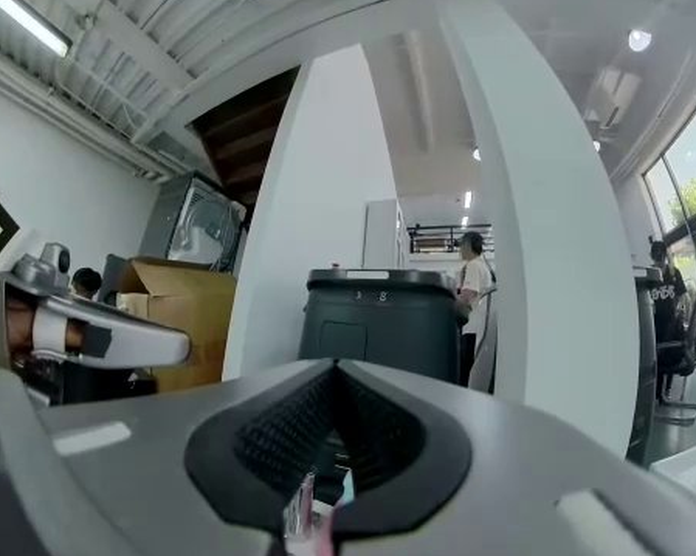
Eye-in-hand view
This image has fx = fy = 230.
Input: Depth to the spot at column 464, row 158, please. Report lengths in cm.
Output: 518 cm
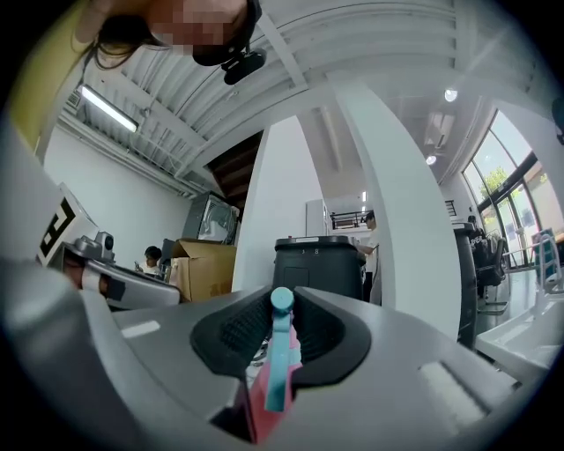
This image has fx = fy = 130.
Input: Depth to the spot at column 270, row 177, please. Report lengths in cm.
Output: 119 cm
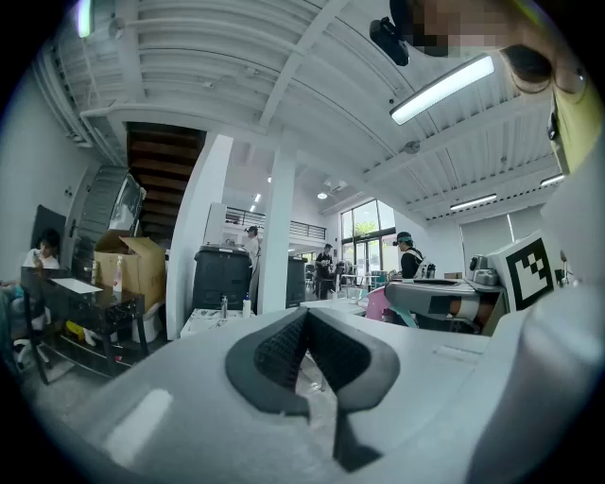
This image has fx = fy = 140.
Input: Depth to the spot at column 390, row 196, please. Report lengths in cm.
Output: 269 cm
